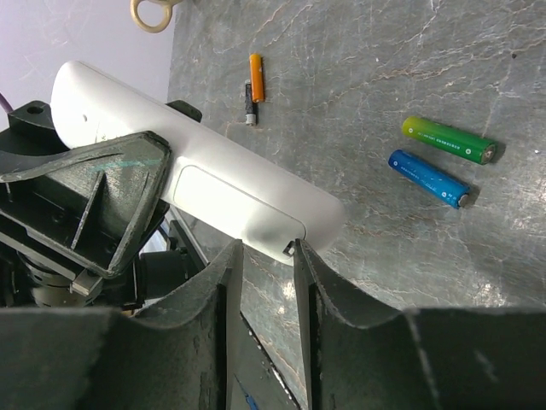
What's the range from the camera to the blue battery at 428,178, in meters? 0.155
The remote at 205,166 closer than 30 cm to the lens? Yes.
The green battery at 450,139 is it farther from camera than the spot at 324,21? No.
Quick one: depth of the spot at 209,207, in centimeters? 14.7
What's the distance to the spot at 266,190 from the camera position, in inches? 5.5
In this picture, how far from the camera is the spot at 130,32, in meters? 0.563
